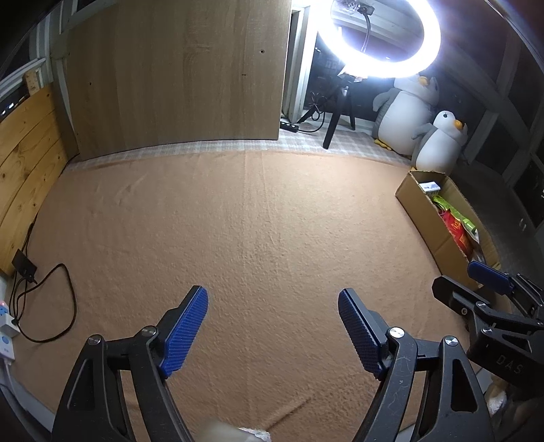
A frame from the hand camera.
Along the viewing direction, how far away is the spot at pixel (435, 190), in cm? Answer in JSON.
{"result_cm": 32.0}
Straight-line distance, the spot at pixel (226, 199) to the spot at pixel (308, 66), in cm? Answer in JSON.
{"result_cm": 39.9}
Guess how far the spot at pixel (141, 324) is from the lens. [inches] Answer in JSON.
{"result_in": 7.9}
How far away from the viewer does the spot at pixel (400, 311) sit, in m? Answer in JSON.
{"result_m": 0.241}
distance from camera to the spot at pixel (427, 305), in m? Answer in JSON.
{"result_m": 0.246}
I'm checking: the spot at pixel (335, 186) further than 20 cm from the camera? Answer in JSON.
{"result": true}
